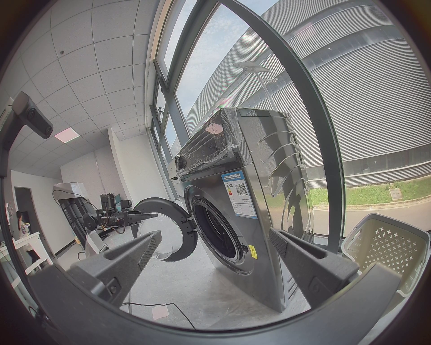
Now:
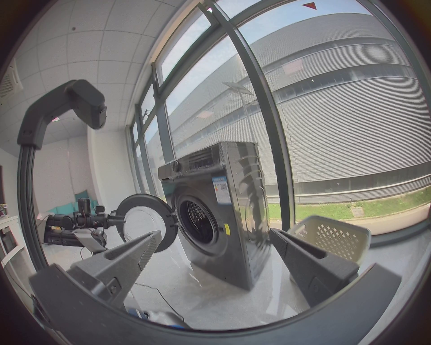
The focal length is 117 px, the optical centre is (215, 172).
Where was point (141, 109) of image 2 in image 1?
[156, 108]
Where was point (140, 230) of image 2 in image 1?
hidden
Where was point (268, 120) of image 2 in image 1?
[297, 79]
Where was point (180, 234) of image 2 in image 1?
[202, 242]
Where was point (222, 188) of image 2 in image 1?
[238, 190]
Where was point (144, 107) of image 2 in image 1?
[158, 105]
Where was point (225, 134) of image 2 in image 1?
hidden
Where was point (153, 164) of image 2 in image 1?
hidden
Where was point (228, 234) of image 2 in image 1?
[255, 256]
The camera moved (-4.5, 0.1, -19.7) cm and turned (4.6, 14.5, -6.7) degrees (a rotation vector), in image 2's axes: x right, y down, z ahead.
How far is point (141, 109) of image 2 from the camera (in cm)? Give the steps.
Match in image 1: (156, 108)
Lens distortion: too large to triangulate
Estimated depth ≈ 261.5 cm
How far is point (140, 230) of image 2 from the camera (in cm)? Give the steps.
Match in image 1: hidden, so can't triangulate
Estimated depth ≈ 66.7 cm
